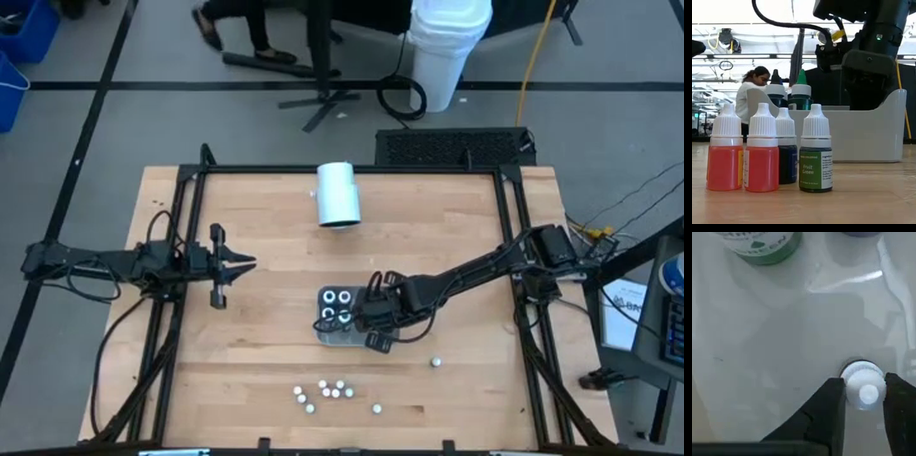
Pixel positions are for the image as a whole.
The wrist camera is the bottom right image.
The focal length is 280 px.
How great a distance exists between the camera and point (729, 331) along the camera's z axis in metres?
0.137

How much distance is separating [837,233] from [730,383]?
0.087 metres

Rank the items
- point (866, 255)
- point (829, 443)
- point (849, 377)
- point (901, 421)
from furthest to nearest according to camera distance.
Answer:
point (866, 255) → point (849, 377) → point (901, 421) → point (829, 443)

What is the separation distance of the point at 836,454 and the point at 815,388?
2.62 inches

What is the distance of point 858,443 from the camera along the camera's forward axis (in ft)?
0.452

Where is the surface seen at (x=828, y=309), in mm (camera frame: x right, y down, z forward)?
(12, -16, 133)

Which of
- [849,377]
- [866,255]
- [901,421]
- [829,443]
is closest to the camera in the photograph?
[829,443]

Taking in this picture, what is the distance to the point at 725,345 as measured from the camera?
0.138 metres

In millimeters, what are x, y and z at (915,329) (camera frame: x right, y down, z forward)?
(54, -7, 131)

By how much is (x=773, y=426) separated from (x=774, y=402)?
0.012 metres

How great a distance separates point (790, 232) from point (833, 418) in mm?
72

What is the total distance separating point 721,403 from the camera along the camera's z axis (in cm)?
14.1

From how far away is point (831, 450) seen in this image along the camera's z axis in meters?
0.062

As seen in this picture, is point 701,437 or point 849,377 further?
point 701,437

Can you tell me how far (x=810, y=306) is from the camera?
13.3 centimetres

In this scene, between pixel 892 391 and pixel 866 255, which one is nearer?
pixel 892 391

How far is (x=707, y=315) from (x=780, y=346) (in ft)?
0.120

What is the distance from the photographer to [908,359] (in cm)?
13.3

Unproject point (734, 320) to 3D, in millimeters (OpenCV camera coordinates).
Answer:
(-32, -11, 136)

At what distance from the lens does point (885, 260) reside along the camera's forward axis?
5.08 inches

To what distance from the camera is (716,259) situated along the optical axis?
133mm

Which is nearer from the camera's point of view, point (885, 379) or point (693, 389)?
point (885, 379)

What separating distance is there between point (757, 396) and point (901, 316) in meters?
0.079
